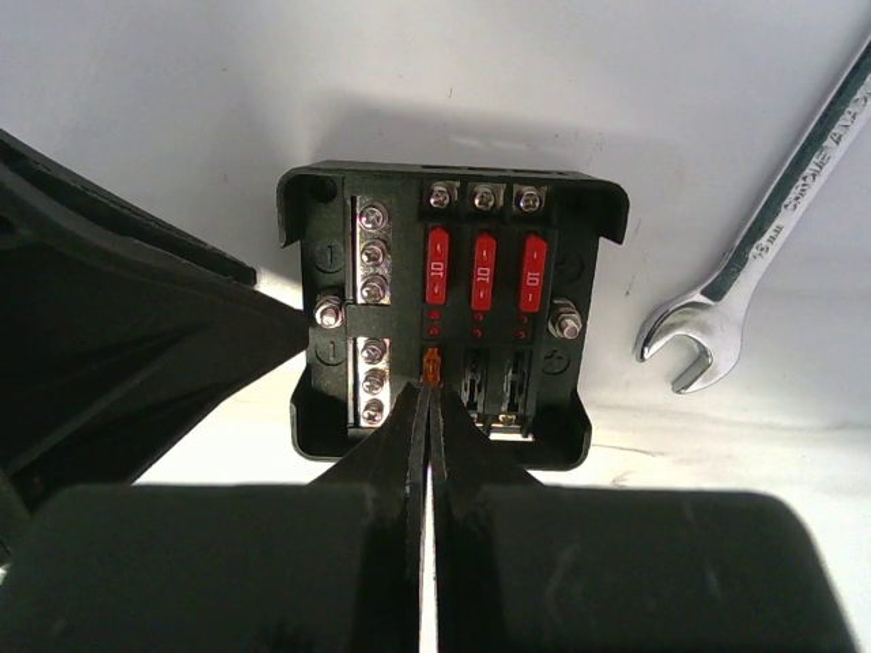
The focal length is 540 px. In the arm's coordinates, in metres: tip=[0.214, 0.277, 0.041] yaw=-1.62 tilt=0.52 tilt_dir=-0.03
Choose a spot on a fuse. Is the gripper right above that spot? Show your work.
Fuse: pixel (536, 245)
Where the gripper would land: (424, 348)
Offset right in the image ≈ 0.030 m
Offset up in the image ≈ 0.042 m
Image right, in the arm's axes = (cos(yaw), sin(yaw)) = (cos(-1.62), sin(-1.62)) = (-0.049, -0.999)
Image up, in the arm's axes = (-sin(yaw), cos(yaw)) = (0.999, -0.049)
Move = offset right · image right + offset up · image up = 0.030 · (-0.049, -0.999) + 0.042 · (0.999, -0.049) = (0.040, -0.032) m
New position = tip + move = (0.214, 0.277) + (0.040, -0.032) = (0.254, 0.245) m
Length of the move = √(0.040² + (-0.032)²) = 0.051 m
Lined up (within 0.02 m)? 0.051 ≥ 0.02, so no
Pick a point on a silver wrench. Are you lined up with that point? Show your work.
Silver wrench: pixel (709, 313)
Where the gripper would land: (424, 348)
Offset right in the image ≈ 0.091 m
Offset up in the image ≈ 0.014 m
Image right, in the arm's axes = (cos(yaw), sin(yaw)) = (cos(-1.62), sin(-1.62)) = (-0.049, -0.999)
Image up, in the arm's axes = (-sin(yaw), cos(yaw)) = (0.999, -0.049)
Move = offset right · image right + offset up · image up = 0.091 · (-0.049, -0.999) + 0.014 · (0.999, -0.049) = (0.010, -0.092) m
New position = tip + move = (0.214, 0.277) + (0.010, -0.092) = (0.224, 0.185) m
Length of the move = √(0.010² + (-0.092)²) = 0.093 m
Lined up (within 0.02 m)? 0.093 ≥ 0.02, so no
